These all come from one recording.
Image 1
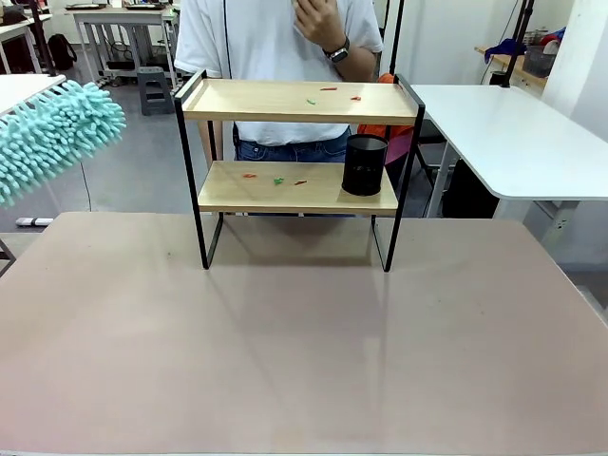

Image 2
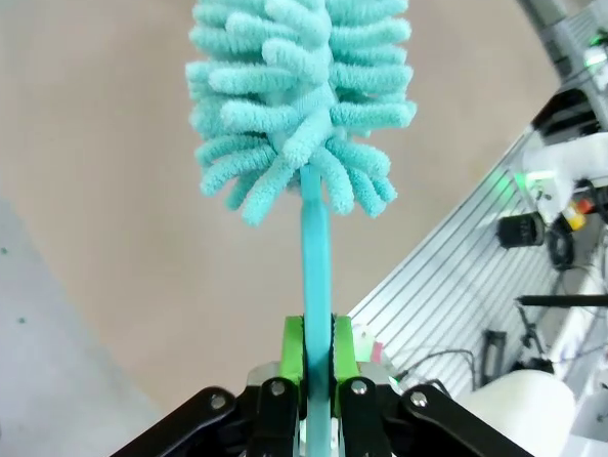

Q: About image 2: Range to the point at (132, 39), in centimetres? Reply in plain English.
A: It's 38.6 cm away.
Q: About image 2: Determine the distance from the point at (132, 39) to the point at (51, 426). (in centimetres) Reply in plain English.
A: About 110.3 cm, straight-line.
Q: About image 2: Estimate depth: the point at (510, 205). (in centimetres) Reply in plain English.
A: I'd estimate 85.9 cm.
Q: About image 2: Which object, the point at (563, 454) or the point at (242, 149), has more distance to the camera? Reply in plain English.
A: I think the point at (563, 454).
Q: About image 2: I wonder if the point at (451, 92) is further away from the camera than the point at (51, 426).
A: no
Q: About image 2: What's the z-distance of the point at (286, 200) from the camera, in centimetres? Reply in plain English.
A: Depth: 45.1 cm.
